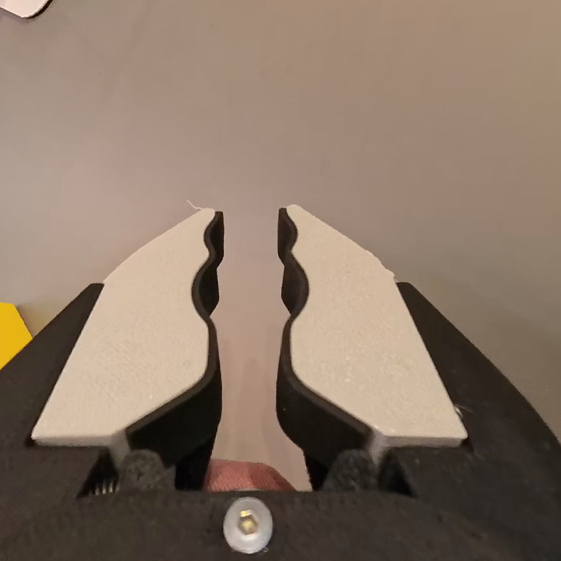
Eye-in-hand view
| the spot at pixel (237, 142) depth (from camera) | 22.5 centimeters |
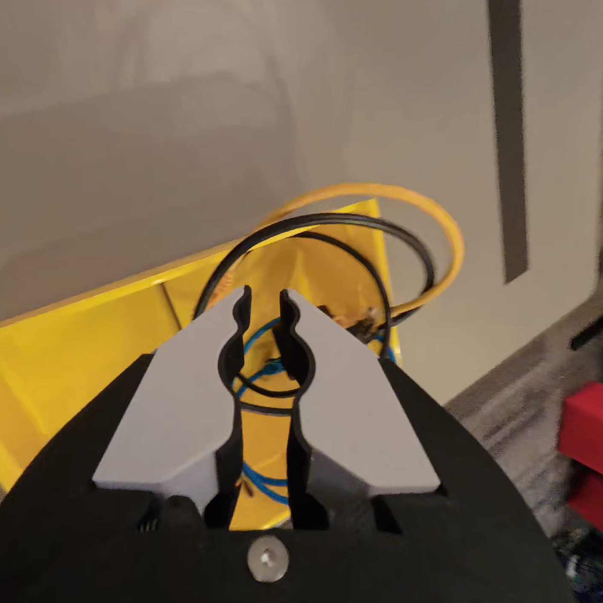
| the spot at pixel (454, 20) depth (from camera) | 35.3 centimeters |
